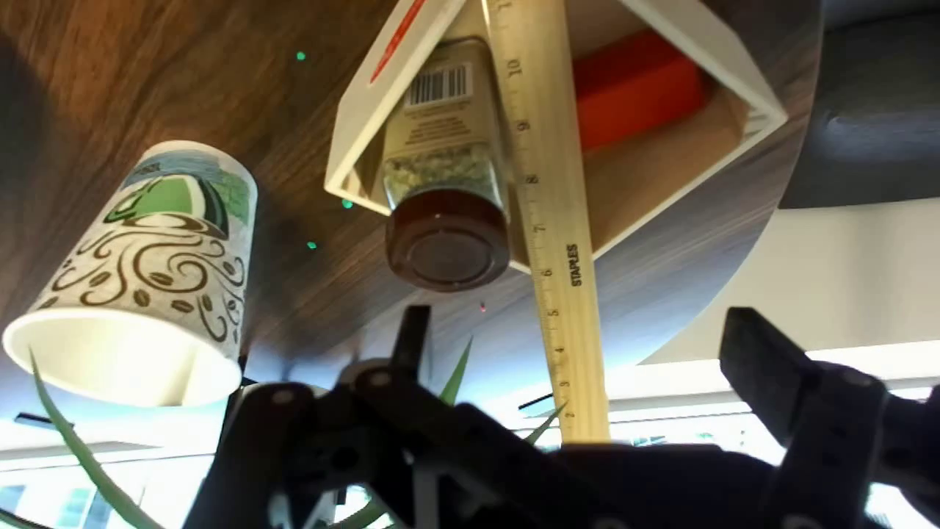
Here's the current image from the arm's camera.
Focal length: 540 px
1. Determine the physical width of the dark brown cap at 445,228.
1.6 in
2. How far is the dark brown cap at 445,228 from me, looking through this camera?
6.8 in
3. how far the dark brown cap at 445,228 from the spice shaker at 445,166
1.1 in
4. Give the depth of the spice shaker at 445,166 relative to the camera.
7.4 in
